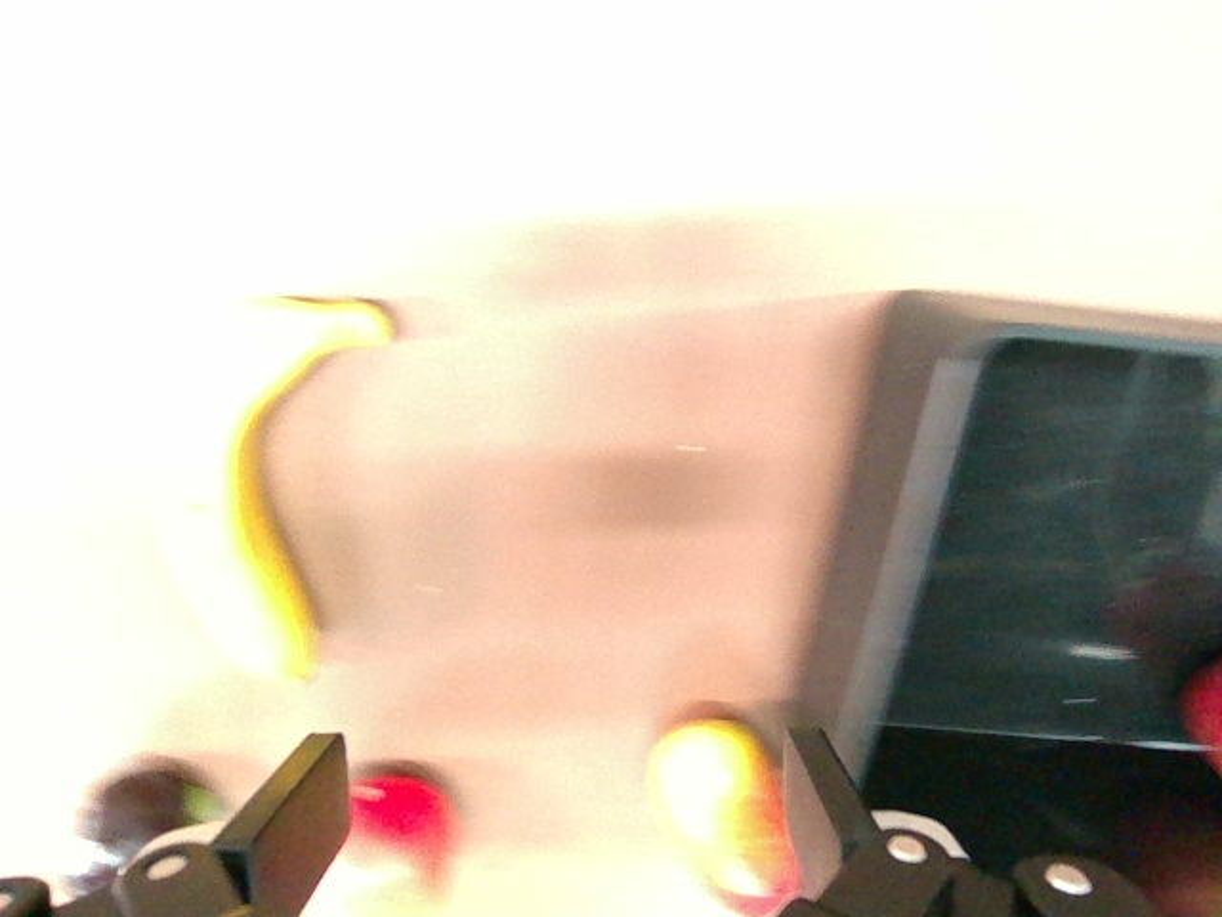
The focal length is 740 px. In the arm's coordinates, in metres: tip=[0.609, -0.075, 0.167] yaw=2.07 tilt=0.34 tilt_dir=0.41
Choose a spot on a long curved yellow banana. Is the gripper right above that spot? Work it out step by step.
Long curved yellow banana: pixel (245, 501)
Spot straight below the gripper: (605, 444)
Error right in the picture ≈ -0.155 m
Error up in the picture ≈ -0.018 m
Picture right, in the arm's axes = (cos(yaw), sin(yaw)) = (cos(2.07), sin(2.07)) = (-0.479, 0.878)
Picture up, in the arm's axes = (-sin(yaw), cos(yaw)) = (-0.878, -0.479)
Move = error right × picture right + error up × picture up = -0.155 × (-0.479, 0.878) + (-0.018) × (-0.878, -0.479) = (0.090, -0.127) m
Target = tip + move = (0.609, -0.075) + (0.090, -0.127) = (0.699, -0.202) m
Length of the move = √(0.090² + (-0.127)²) = 0.156 m
Lined up (within 0.02 m)? 0.156 ≥ 0.02, so no
